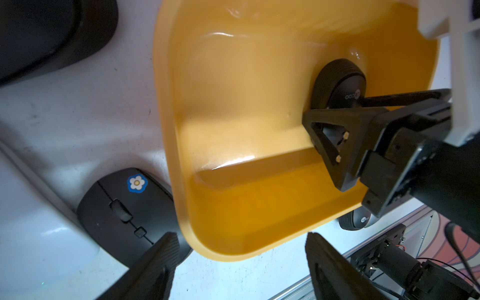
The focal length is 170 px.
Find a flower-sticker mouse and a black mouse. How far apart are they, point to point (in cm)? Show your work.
Flower-sticker mouse: at (137, 182), depth ~ 12.0 cm
Black mouse: at (125, 210), depth ~ 11.7 cm
Gap in the image plane ~ 1.9 cm
Depth gap = 12.0 - 11.7 = 0.3 cm
Distance = sqrt(gap in the image plane**2 + depth gap**2) = sqrt(1.9**2 + 0.3**2) = 1.9 cm
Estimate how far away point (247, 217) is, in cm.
15.1
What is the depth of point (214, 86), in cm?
13.9
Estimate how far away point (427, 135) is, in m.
0.100
